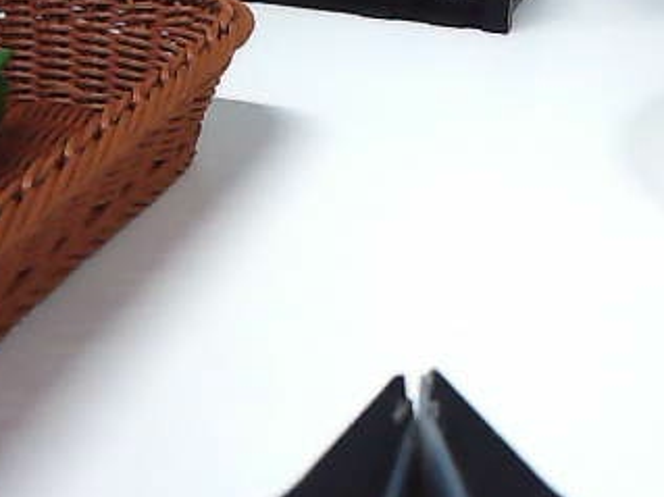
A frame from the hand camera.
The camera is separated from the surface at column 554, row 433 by 11 in.
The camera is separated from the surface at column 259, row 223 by 15 in.
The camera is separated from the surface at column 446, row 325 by 13 in.
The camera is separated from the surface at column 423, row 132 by 18 in.
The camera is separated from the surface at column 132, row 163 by 14 in.
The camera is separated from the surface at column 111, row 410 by 12 in.
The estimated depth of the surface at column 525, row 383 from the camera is 12 in.
